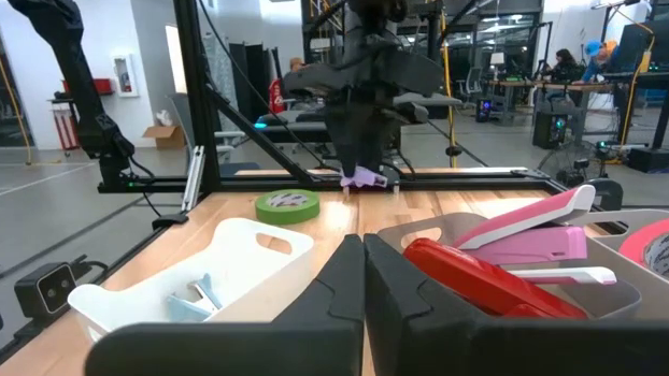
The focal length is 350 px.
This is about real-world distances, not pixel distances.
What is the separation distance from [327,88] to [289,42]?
5.44 meters

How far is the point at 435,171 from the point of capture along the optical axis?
0.85 meters

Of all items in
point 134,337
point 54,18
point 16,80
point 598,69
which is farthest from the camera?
point 16,80

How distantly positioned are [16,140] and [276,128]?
480.5 centimetres

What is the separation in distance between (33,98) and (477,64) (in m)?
5.87

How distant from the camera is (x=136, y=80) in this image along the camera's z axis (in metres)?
4.17

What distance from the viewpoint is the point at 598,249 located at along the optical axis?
34.2 cm

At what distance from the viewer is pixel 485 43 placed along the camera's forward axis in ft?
16.56

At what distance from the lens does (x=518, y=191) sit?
0.72 m

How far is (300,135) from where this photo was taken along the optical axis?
125.2 cm

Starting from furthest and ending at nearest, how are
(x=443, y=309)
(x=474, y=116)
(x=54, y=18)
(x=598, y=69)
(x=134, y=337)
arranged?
(x=474, y=116) → (x=598, y=69) → (x=54, y=18) → (x=443, y=309) → (x=134, y=337)

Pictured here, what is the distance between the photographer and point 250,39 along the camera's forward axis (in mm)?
5208

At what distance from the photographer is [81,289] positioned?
293mm

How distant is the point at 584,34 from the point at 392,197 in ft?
17.88

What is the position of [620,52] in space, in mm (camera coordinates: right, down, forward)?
(2899, -1381, 3544)

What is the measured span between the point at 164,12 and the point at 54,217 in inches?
121.67

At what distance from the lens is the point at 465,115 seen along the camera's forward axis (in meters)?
5.70

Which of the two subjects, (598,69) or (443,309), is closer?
(443,309)

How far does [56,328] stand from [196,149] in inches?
17.42

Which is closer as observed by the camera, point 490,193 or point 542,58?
point 490,193

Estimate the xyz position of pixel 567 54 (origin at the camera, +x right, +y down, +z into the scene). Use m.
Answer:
(2.956, -1.700, 4.424)

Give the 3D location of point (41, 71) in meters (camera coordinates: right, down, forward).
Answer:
(-3.490, -1.390, 4.084)

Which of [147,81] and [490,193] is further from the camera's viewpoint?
[147,81]
